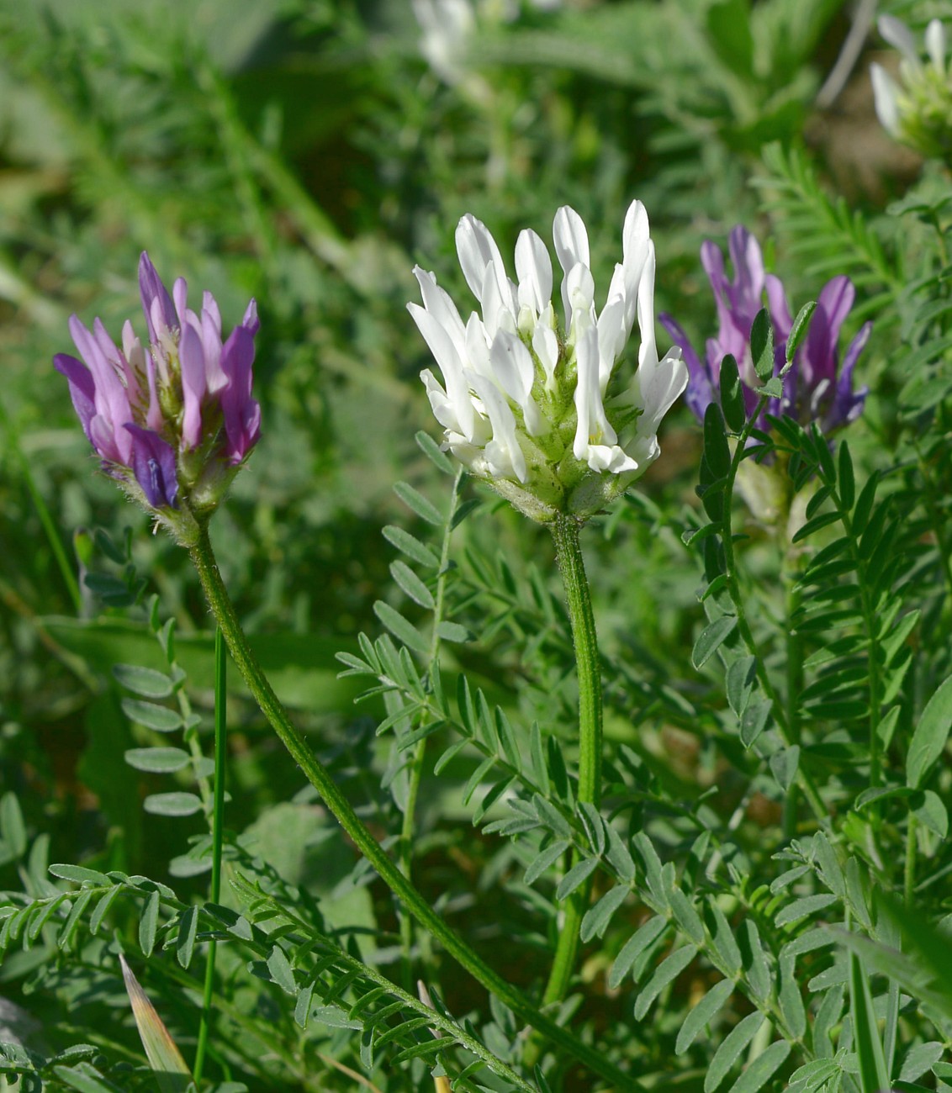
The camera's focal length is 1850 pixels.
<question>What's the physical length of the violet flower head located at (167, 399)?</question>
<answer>Estimated 31 mm.</answer>
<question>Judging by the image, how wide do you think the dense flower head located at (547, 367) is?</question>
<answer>Roughly 31 mm.</answer>
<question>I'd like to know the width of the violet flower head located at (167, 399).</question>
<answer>I'd say 20 mm.</answer>
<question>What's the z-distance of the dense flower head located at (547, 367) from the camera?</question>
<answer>About 201 mm from the camera.</answer>
